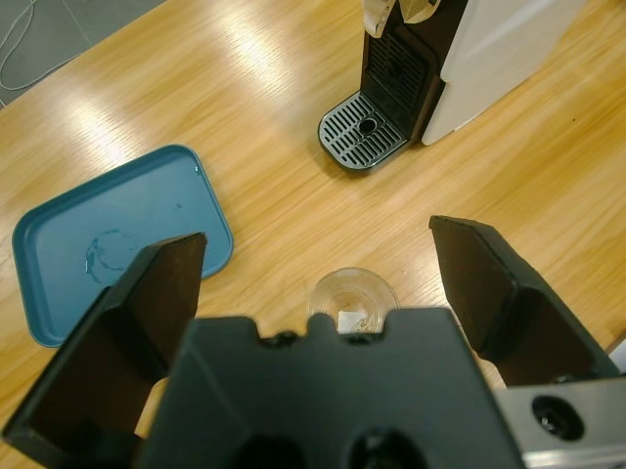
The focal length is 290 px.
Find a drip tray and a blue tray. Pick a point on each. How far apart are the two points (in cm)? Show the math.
Drip tray: at (357, 136), depth ≈ 31.7 cm
Blue tray: at (76, 241), depth ≈ 33.4 cm
Offset in the image plane ≈ 34.2 cm
Depth offset = 33.4 - 31.7 = 1.7 cm
Distance = sqrt(offset in the image plane^2 + depth offset^2) = sqrt(34.2^2 + 1.7^2) = 34.2 cm
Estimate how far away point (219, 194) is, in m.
0.339
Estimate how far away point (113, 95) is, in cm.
38.4
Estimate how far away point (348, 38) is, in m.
0.380
